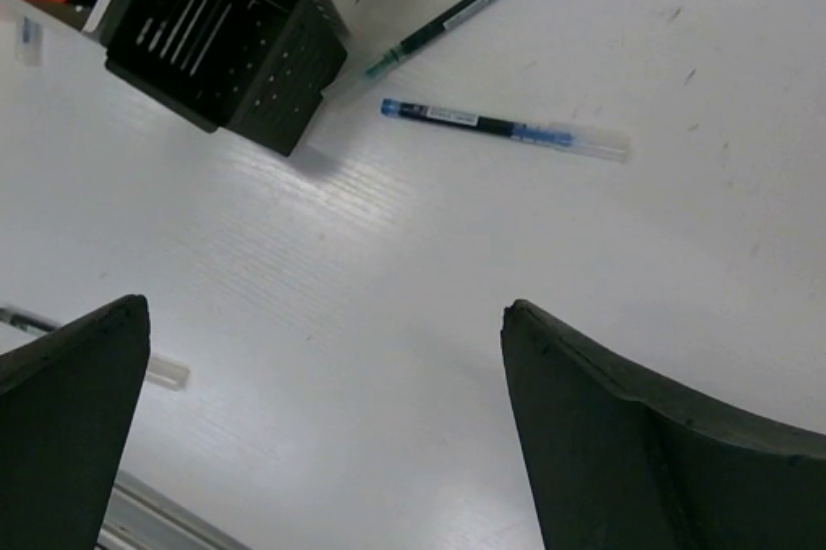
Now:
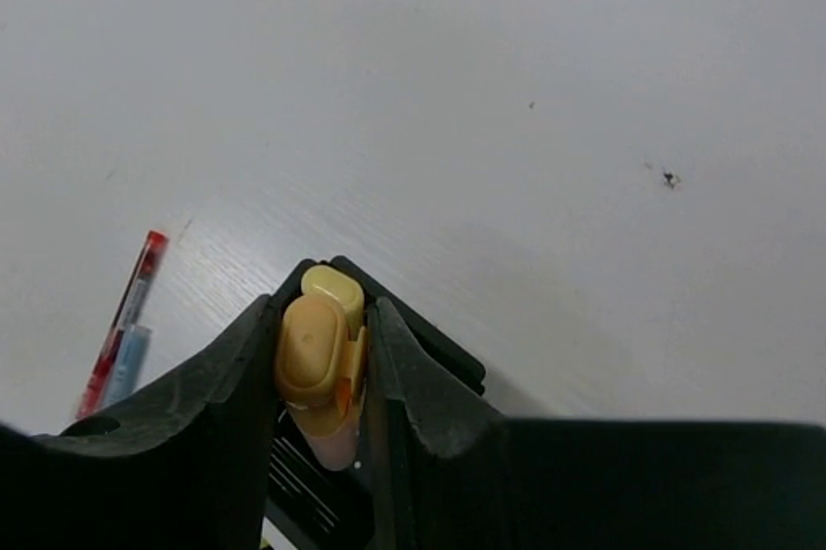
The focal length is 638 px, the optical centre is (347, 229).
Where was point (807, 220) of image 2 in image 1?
out of view
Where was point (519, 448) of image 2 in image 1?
on the gripper
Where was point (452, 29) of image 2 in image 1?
out of view
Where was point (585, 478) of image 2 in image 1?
on the gripper
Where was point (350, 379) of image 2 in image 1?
moved
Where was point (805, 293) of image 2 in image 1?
out of view
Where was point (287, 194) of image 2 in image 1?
out of view
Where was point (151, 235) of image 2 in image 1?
out of view
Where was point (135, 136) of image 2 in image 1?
out of view
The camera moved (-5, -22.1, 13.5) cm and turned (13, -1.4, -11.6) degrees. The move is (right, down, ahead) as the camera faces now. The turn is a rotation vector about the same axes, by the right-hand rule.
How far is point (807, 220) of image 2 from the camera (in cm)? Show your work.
In image 1: out of view, so can't triangulate
Depth by eye ~ 30.8 cm
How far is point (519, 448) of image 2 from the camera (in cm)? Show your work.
In image 1: it moves with the camera, so can't triangulate
Depth by eye ~ 3.3 cm
